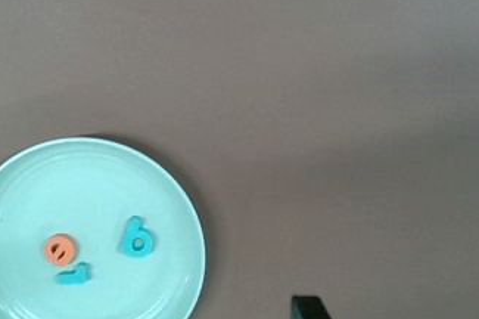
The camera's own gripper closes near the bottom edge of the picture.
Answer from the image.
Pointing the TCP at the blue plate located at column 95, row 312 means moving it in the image down.
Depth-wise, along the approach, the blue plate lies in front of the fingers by 31.1 centimetres.
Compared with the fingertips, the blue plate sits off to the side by 4.7 centimetres left.
